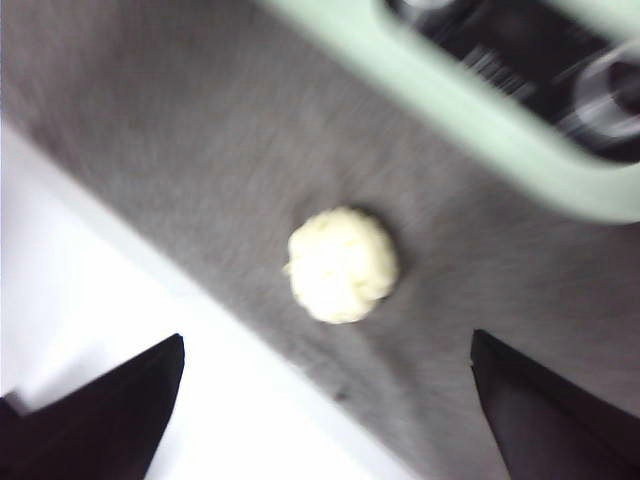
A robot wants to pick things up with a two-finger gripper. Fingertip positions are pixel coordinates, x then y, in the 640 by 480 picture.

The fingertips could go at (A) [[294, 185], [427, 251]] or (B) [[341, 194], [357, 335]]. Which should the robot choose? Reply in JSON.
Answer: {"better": "B", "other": "slips"}

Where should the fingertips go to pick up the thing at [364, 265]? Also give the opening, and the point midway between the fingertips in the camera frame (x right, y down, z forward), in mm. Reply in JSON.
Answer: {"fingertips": [[324, 193], [366, 337]], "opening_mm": 78, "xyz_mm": [9, 13, 234]}

